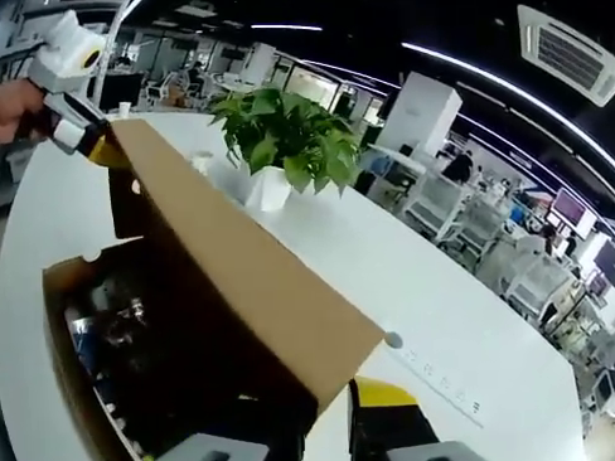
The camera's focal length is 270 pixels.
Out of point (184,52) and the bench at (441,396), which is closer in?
The bench at (441,396) is nearer.

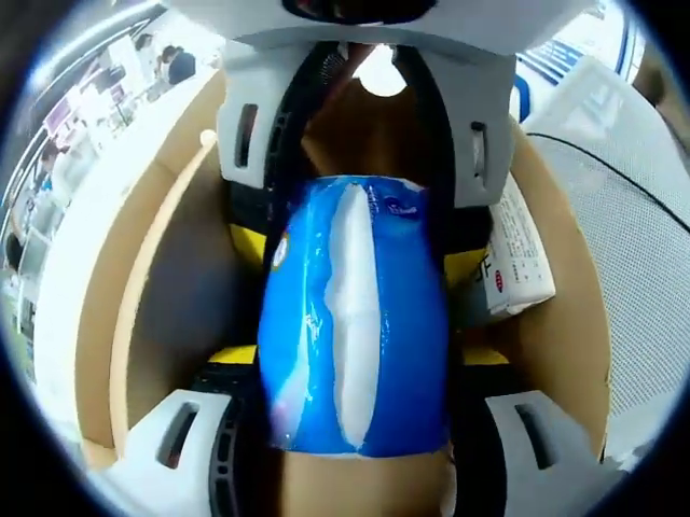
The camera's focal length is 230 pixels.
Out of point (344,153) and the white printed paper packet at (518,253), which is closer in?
The white printed paper packet at (518,253) is nearer.

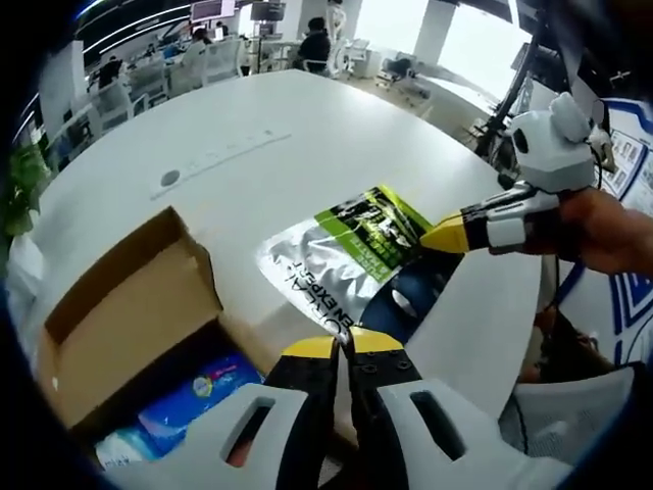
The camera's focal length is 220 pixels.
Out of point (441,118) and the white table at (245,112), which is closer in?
The white table at (245,112) is nearer.

